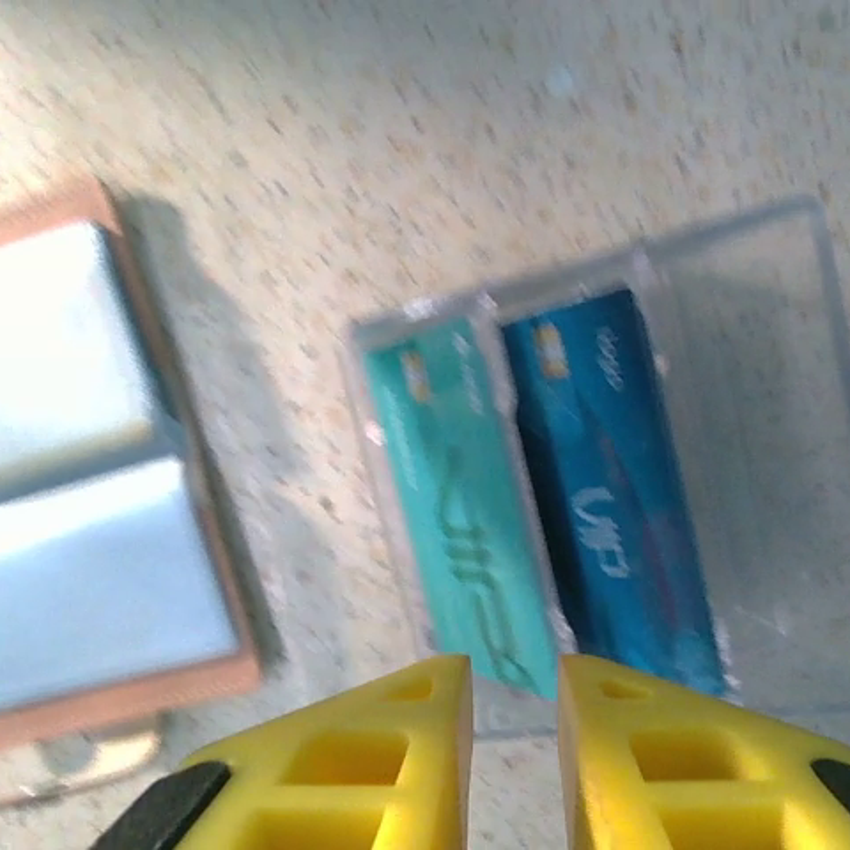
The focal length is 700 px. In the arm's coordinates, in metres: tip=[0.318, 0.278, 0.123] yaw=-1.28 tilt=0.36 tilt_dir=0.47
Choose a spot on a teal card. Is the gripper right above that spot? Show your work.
Teal card: pixel (466, 514)
Where the gripper would land: (530, 554)
Error right in the image ≈ -0.017 m
Error up in the image ≈ 0.006 m
Image right, in the arm's axes = (cos(yaw), sin(yaw)) = (cos(-1.28), sin(-1.28)) = (0.287, -0.958)
Image up, in the arm's axes = (-sin(yaw), cos(yaw)) = (0.958, 0.287)
Move = error right × image right + error up × image up = -0.017 × (0.287, -0.958) + 0.006 × (0.958, 0.287) = (0.001, 0.018) m
New position = tip + move = (0.318, 0.278) + (0.001, 0.018) = (0.319, 0.296) m
Length of the move = √(0.001² + 0.018²) = 0.018 m
Lined up (within 0.02 m)? 0.018 < 0.02, so yes
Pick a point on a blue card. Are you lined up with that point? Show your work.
Blue card: pixel (617, 479)
Where the gripper would land: (530, 554)
Error right in the image ≈ 0.019 m
Error up in the image ≈ 0.017 m
Image right, in the arm's axes = (cos(yaw), sin(yaw)) = (cos(-1.28), sin(-1.28)) = (0.287, -0.958)
Image up, in the arm's axes = (-sin(yaw), cos(yaw)) = (0.958, 0.287)
Move = error right × image right + error up × image up = 0.019 × (0.287, -0.958) + 0.017 × (0.958, 0.287) = (0.022, -0.013) m
New position = tip + move = (0.318, 0.278) + (0.022, -0.013) = (0.340, 0.265) m
Length of the move = √(0.022² + (-0.013)²) = 0.026 m
Lined up (within 0.02 m)? 0.026 ≥ 0.02, so no
